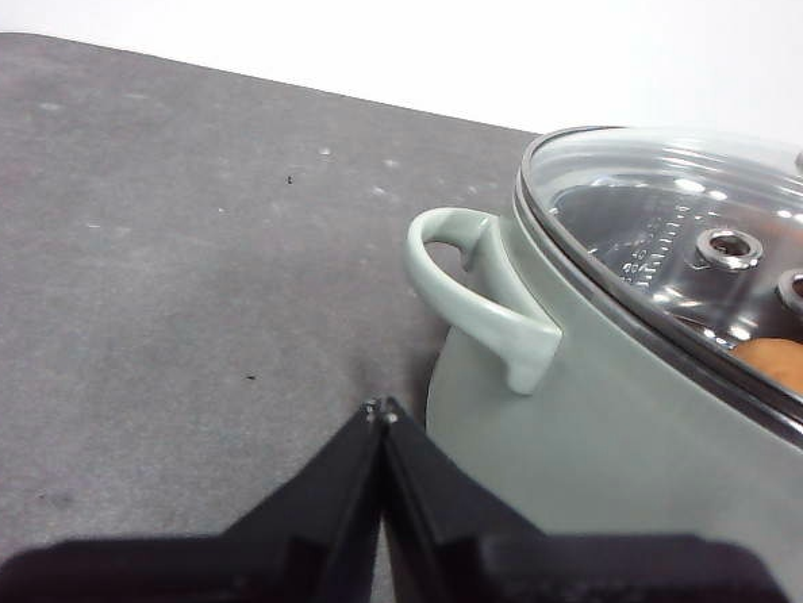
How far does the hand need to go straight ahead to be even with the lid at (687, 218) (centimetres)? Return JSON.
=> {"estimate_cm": 18.6}
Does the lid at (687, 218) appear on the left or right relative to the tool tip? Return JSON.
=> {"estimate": "right"}
